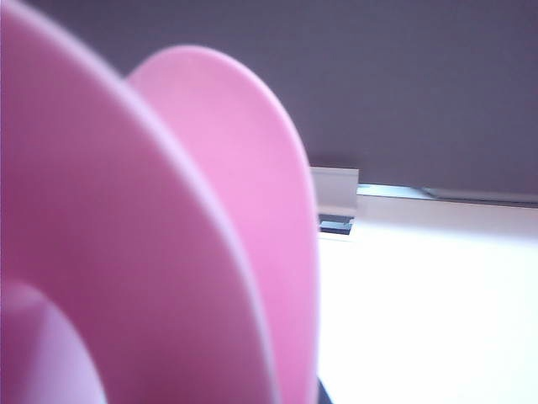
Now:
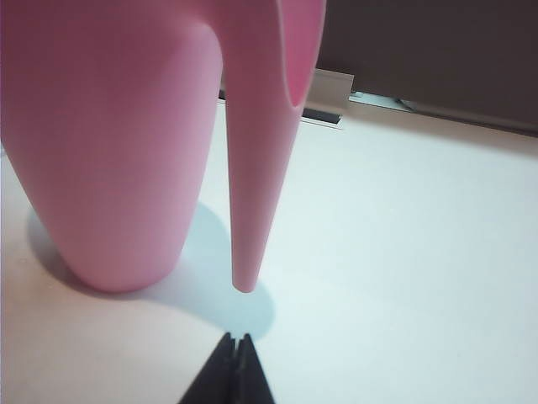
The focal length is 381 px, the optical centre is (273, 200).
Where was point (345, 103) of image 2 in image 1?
[354, 200]
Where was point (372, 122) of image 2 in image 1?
[393, 223]
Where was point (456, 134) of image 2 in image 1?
[499, 225]
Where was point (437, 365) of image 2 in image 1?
out of view
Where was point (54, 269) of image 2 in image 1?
out of view
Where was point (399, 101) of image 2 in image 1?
[416, 188]
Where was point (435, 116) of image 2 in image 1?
[464, 201]
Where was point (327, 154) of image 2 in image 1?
[347, 291]
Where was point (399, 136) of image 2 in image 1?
[432, 242]
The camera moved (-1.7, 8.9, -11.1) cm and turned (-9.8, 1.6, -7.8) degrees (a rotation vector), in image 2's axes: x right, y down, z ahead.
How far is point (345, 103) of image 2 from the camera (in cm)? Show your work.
Match in image 1: (354, 200)
Lens distortion: small
With the camera's turn undone = (354, 200) rotated by (9.8, -1.6, 7.8) degrees = (348, 145)
Shift in y = 145 − 103 = 42 px
Pixels from centre = 145 − 200 = -55 px
Depth = (focal length × move down − pixels from centre × move ahead) / shift = (381 × 8.9 − (-55) × (-11.1)) / 42 = (3390.9 − 610.5) / 42 = 2780.4 / 42 = 66.2 cm
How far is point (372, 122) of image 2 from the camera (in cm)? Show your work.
Match in image 1: (393, 223)
Lens distortion: small
With the camera's turn undone = (393, 223) rotated by (9.8, -1.6, 7.8) degrees = (382, 173)
Shift in y = 173 − 122 = 51 px
Pixels from centre = 173 − 200 = -27 px
Depth = (focal length × move down − pixels from centre × move ahead) / shift = (381 × 8.9 − (-27) × (-11.1)) / 51 = (3390.9 − 299.7) / 51 = 3091.2 / 51 = 60.6 cm
